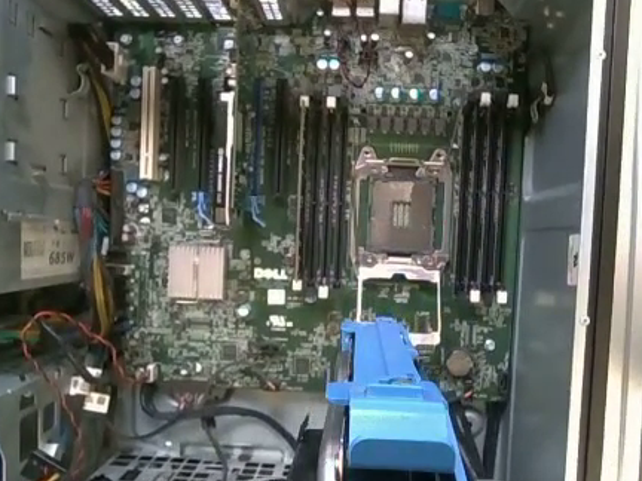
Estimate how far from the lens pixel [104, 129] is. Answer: 0.482 metres.
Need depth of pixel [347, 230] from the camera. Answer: 0.465 metres.
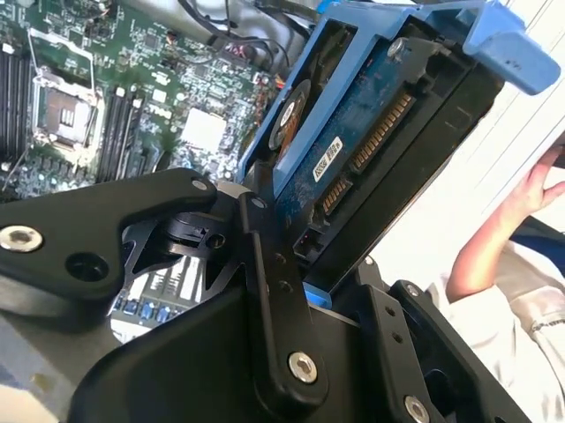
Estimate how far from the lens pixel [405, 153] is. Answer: 0.093 metres.
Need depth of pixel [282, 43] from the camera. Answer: 0.408 metres.
